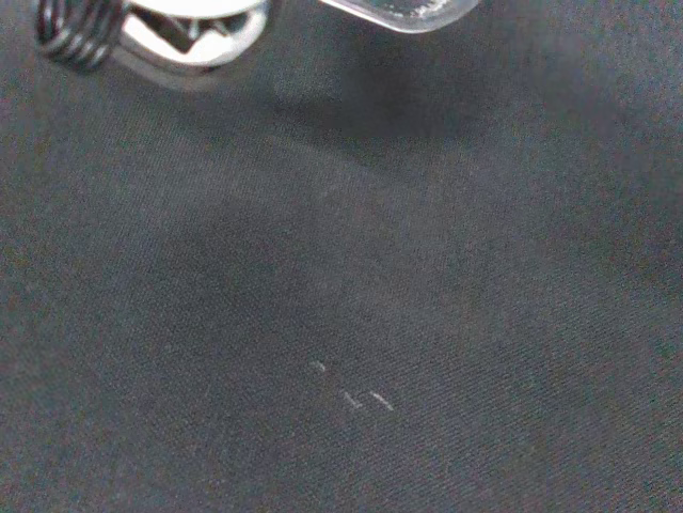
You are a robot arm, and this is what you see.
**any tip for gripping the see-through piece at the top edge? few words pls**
gently, avoid scratching it

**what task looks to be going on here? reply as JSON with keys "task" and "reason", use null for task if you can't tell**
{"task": null, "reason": "mostly plain dark fabric in view, no clear action"}

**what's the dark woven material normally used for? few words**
covering surfaces or making clothes

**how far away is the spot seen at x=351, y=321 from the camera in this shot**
5.8 in

